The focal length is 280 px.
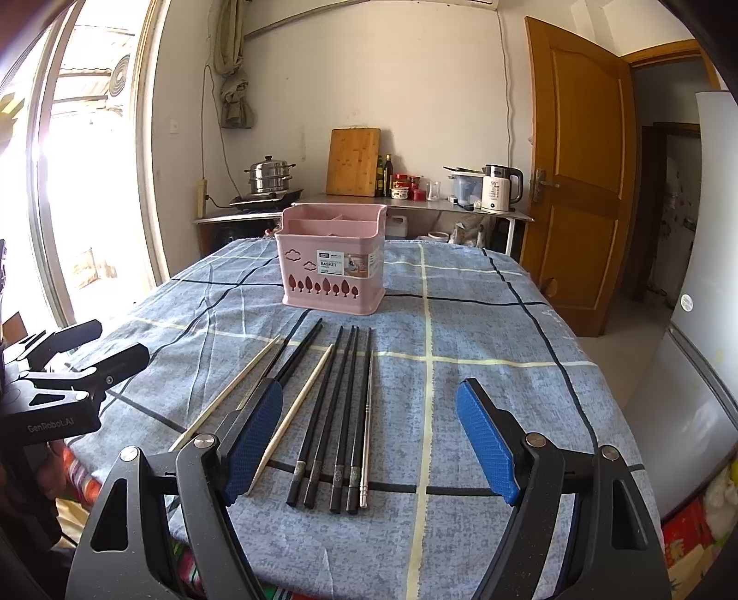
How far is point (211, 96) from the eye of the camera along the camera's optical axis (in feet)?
3.835

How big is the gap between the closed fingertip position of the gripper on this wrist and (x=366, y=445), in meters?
0.101

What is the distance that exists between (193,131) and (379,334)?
1.665 m

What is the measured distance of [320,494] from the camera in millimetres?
168

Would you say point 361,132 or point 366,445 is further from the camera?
point 361,132

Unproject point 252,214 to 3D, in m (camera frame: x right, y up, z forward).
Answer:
(-0.584, 0.485, 1.311)

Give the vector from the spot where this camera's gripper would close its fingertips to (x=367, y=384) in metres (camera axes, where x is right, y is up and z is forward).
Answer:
(-0.001, -0.035, 0.139)

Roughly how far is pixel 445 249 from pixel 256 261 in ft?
1.447

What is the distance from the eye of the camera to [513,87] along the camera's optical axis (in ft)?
3.850

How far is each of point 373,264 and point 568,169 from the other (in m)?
1.435

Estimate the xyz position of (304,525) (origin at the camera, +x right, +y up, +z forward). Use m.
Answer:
(-0.041, -0.142, 0.143)

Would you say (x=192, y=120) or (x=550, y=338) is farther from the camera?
(x=192, y=120)

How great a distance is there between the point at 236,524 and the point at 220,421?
0.340ft

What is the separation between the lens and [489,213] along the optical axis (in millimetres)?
1166

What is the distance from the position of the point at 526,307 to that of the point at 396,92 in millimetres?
1614

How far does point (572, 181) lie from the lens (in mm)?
1102

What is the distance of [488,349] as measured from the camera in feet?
1.011

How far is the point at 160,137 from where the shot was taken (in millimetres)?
956

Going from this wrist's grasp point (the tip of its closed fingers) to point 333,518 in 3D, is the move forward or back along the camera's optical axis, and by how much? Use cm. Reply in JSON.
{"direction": "forward", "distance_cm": 2.1}

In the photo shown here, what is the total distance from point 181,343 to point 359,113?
168.4 centimetres

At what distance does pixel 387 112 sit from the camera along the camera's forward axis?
4.636ft

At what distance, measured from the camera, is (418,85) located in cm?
129.5

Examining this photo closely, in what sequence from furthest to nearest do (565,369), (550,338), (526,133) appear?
(526,133), (550,338), (565,369)

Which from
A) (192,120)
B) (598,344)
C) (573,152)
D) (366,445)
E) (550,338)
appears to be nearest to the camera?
(366,445)

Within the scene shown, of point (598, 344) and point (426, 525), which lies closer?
point (426, 525)

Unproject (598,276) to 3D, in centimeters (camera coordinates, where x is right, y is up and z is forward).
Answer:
(142.7, 20.7, 130.7)

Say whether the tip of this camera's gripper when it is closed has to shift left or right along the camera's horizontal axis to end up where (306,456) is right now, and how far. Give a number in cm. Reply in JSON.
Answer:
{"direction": "left", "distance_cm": 4.7}
